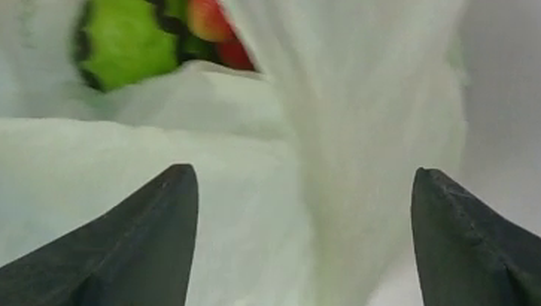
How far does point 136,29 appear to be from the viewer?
1.152 ft

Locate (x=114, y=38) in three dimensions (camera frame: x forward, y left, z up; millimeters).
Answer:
(352, 84, 63)

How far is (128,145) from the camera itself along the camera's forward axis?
0.234m

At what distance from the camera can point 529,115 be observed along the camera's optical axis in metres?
0.329

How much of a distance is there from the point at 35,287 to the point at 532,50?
0.309 metres

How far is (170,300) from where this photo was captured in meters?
0.126

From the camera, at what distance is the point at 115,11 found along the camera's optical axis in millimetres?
353

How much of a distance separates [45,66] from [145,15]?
59 millimetres

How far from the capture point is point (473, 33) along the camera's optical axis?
13.54 inches

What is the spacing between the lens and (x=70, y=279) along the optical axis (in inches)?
3.31

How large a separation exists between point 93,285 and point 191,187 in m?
0.061

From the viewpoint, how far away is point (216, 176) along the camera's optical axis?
0.225m

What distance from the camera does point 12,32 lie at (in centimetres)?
33.9

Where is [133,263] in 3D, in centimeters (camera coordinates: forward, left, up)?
(9.9, 2.0, -1.6)

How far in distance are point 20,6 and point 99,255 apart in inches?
11.27

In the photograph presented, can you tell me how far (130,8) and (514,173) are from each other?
223mm

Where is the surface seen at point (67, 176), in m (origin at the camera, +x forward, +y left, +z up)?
(0.239, 0.072, -0.008)
